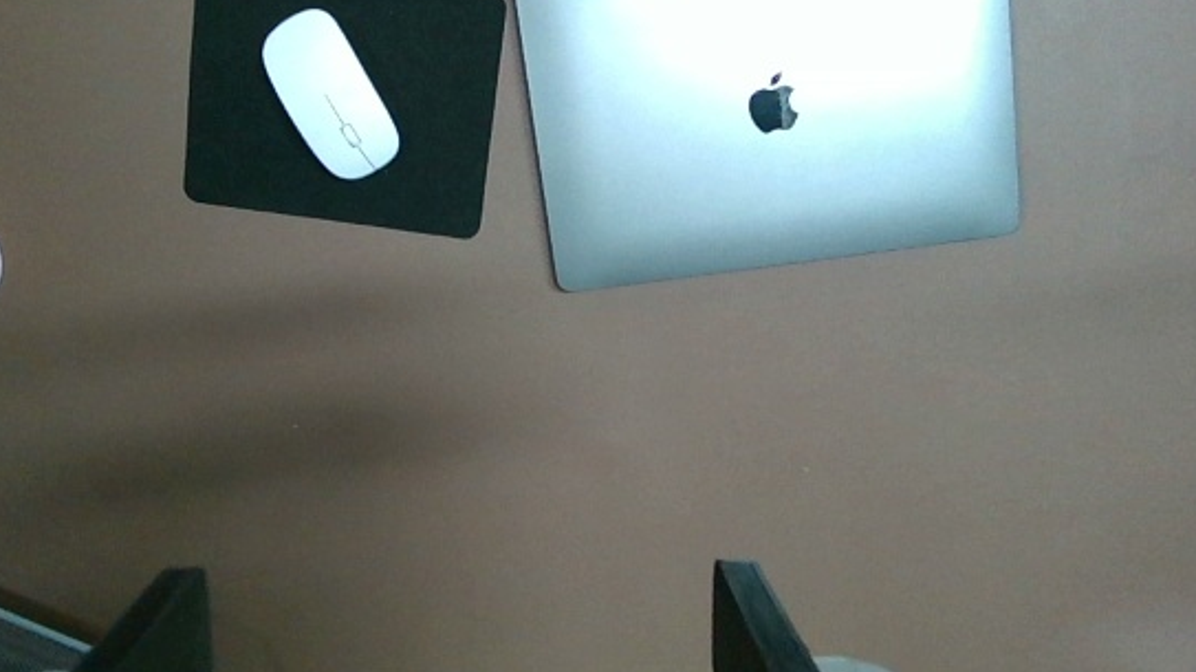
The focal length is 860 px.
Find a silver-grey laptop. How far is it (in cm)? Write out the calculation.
Location: (789, 95)
Endpoints: (536, 131), (1009, 63)
Apparent size = √((1009 − 536)² + (131 − 63)²) = 478 px
Actual size ≈ 30.0 cm
Depth = focal length × actual size / apparent size = 860 × 30.0 / 478 = 54.0 cm
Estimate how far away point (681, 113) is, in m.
0.549
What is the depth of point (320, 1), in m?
0.557
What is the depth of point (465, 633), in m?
0.631
